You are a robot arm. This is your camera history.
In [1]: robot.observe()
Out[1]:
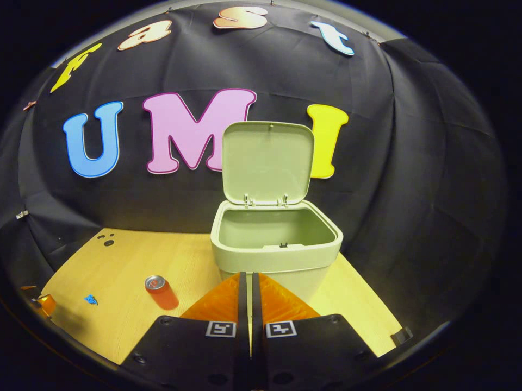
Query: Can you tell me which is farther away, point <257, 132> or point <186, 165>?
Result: point <186, 165>
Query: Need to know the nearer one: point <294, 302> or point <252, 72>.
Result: point <294, 302>
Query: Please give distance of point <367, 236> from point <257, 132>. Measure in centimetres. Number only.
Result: 72.2
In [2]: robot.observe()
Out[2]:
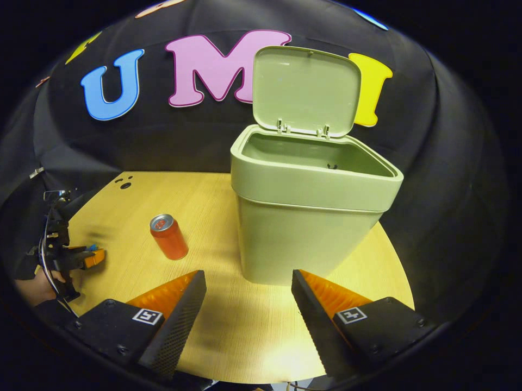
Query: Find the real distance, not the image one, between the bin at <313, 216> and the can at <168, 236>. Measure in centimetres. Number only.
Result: 27.2
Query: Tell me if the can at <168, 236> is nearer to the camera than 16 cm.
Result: No
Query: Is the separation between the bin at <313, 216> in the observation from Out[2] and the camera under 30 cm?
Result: Yes
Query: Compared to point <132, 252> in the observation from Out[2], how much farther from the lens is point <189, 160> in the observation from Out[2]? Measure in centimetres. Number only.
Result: 28.8
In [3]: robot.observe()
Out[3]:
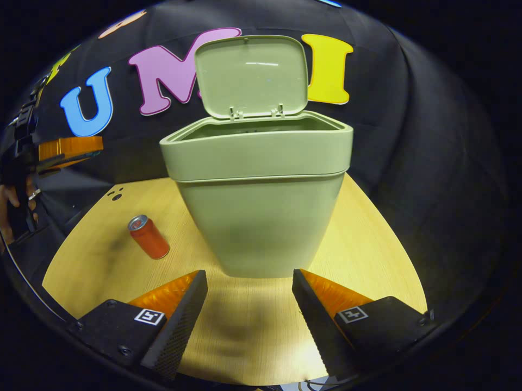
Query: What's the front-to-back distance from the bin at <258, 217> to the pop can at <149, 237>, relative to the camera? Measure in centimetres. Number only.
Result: 11.5
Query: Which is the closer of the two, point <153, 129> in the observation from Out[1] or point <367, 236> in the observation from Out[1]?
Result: point <153, 129> in the observation from Out[1]
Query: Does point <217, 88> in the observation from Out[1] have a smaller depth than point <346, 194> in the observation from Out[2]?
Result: No
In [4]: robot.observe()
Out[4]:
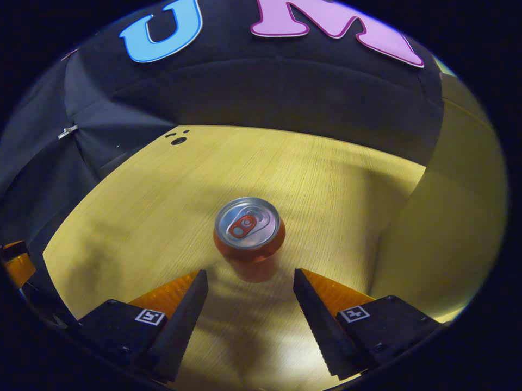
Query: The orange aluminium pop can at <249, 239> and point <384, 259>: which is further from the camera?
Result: point <384, 259>
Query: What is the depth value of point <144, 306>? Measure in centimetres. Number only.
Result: 6.6
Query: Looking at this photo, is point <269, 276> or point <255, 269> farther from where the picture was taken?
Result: point <269, 276>
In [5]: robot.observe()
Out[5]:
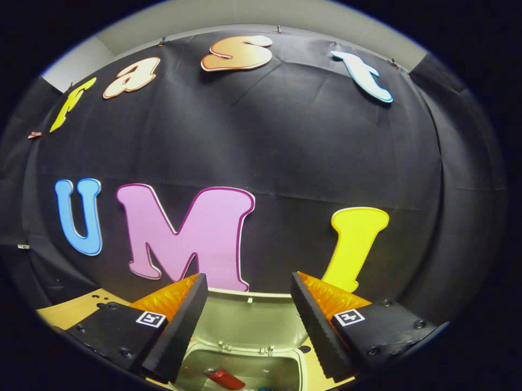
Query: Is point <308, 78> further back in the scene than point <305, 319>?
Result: Yes
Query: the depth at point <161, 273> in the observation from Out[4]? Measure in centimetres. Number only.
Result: 20.4
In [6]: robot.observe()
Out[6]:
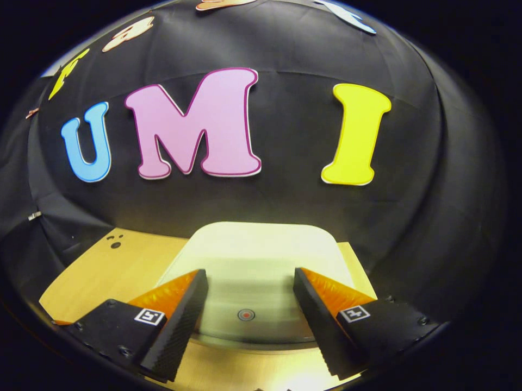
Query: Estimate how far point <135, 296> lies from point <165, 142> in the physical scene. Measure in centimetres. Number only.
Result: 51.5
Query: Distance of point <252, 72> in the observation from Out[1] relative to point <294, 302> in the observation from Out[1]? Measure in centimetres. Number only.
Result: 59.2
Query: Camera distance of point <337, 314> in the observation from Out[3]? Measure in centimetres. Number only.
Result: 6.5
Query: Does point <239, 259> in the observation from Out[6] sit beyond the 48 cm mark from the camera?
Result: No
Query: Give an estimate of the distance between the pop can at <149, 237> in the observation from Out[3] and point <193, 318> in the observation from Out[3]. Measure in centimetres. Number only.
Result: 28.4
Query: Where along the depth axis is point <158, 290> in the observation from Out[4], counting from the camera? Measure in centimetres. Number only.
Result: 9.0
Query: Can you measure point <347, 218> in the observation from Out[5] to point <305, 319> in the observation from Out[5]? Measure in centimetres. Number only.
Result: 29.9
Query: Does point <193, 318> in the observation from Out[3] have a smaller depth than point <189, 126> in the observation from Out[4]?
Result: Yes
